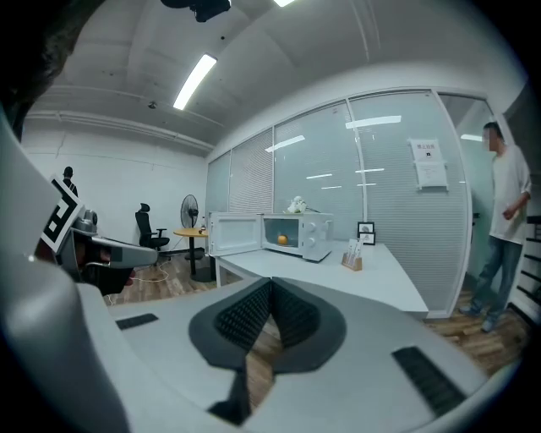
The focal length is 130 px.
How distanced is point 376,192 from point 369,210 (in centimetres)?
17.8

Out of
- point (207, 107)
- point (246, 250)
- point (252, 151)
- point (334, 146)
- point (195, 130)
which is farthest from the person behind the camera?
point (195, 130)

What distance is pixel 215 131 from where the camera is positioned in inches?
114.48

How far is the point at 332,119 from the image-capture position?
119.4 centimetres

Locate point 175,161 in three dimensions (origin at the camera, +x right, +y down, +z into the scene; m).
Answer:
(-2.279, -1.269, 2.514)

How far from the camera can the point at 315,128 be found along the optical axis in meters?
1.329

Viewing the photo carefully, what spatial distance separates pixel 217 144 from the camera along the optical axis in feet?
9.026

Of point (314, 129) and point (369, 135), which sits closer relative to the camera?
point (369, 135)

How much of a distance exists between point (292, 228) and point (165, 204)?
2.965 metres

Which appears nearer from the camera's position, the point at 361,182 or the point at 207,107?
the point at 361,182

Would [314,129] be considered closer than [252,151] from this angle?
Yes

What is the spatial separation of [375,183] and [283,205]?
104.4 centimetres

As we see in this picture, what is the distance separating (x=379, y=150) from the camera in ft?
3.047

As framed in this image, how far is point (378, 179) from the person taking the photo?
95.8 centimetres

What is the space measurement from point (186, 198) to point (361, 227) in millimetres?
3159

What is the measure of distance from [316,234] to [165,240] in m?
2.837

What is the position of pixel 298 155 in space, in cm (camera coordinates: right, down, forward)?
(34.7, -73.9, 147.4)

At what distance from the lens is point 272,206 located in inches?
67.26

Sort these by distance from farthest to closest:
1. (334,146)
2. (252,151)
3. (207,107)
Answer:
(207,107) → (252,151) → (334,146)

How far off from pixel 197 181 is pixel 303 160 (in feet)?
8.833

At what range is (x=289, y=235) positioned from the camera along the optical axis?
812 millimetres

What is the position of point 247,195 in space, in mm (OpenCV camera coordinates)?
(-381, -312, 2040)

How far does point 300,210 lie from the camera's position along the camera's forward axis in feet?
2.558
